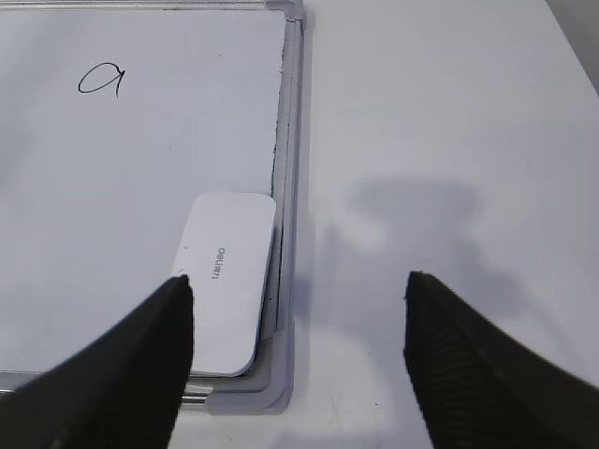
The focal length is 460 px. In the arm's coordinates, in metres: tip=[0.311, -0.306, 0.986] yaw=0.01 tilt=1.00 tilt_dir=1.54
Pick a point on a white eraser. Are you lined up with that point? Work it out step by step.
White eraser: at (226, 282)
Where the gripper would land, going straight down: (274, 418)
Gap right in the picture: about -0.033 m
Gap up in the picture: about 0.077 m
Picture right, in the arm's axes = (cos(yaw), sin(yaw)) = (cos(0.01), sin(0.01)) = (1.000, 0.010)
Picture up, in the arm's axes = (-sin(yaw), cos(yaw)) = (-0.010, 1.000)
Move = gap right * picture right + gap up * picture up = -0.033 * (1.000, 0.010) + 0.077 * (-0.010, 1.000) = (-0.034, 0.077) m
Target = tip + move = (0.311, -0.306) + (-0.034, 0.077) = (0.277, -0.229) m
Length of the move = sqrt((-0.034)^2 + 0.077^2) = 0.084 m
Lined up (within 0.02 m)? 0.084 >= 0.02, so no
